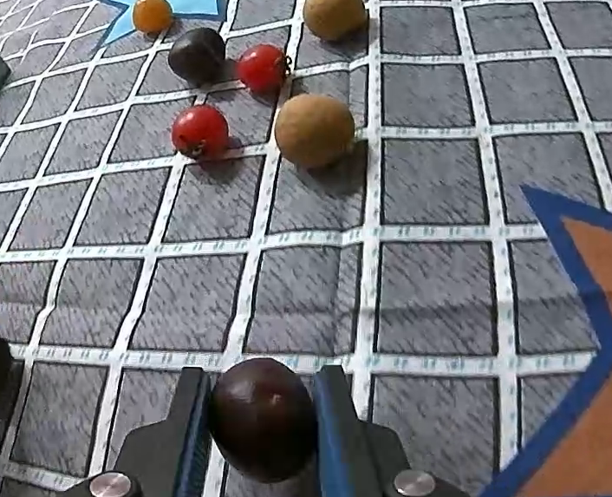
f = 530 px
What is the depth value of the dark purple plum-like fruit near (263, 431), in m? 0.105 meters
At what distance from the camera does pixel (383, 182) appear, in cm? 17.4 centimeters
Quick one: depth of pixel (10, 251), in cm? 20.3 centimeters
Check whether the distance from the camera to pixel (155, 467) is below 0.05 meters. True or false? False
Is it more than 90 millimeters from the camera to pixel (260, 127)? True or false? True
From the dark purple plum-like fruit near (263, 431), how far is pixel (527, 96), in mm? 154 millimeters
